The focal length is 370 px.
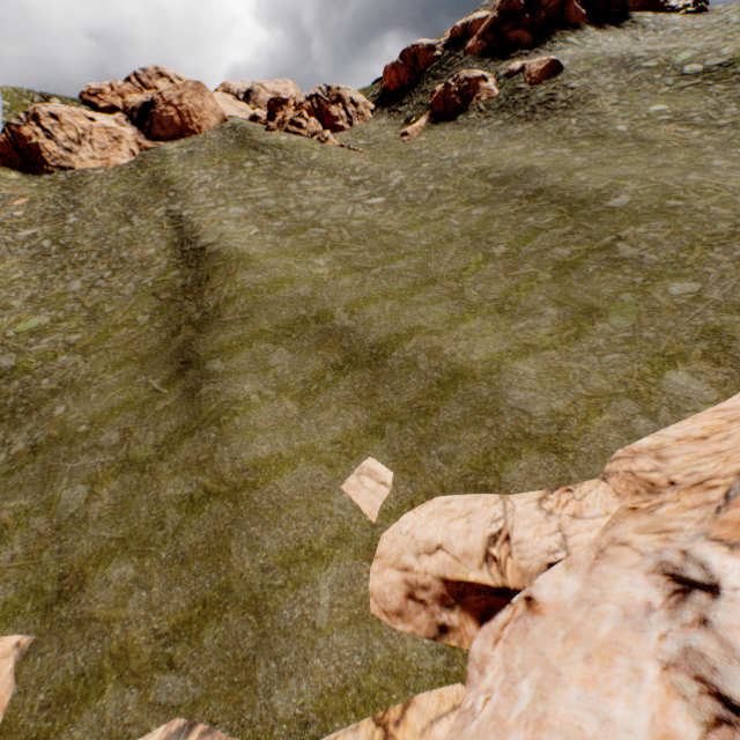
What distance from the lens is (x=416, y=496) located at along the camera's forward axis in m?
10.9

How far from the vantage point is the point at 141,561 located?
10750 millimetres

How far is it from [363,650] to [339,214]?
24065 mm

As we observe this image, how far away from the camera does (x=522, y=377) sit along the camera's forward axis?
12.7 metres

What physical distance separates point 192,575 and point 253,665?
3.00m

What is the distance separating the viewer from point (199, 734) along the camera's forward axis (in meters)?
7.83

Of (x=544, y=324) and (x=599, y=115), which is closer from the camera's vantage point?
(x=544, y=324)

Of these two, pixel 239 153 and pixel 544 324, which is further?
pixel 239 153

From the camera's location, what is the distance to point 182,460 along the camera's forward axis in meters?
12.9

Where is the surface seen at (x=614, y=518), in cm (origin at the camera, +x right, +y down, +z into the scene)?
(565, 344, 855)

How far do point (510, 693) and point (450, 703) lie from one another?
168 centimetres

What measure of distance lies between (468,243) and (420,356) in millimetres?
9324

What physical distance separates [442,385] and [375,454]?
136 inches

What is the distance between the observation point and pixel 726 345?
11.7 meters

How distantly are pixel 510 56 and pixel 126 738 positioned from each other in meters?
52.8

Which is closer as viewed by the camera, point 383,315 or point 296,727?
point 296,727

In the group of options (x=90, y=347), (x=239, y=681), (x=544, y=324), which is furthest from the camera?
(x=90, y=347)

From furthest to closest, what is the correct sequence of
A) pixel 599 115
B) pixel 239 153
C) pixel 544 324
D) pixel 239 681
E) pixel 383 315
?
1. pixel 239 153
2. pixel 599 115
3. pixel 383 315
4. pixel 544 324
5. pixel 239 681

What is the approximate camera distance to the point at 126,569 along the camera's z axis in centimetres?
1068

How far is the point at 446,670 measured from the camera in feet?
26.2

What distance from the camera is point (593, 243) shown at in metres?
17.1

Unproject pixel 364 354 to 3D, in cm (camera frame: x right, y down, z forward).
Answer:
(-21, -64, 1509)

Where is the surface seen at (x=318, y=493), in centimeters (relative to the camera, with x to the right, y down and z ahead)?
(-156, 373, 1120)
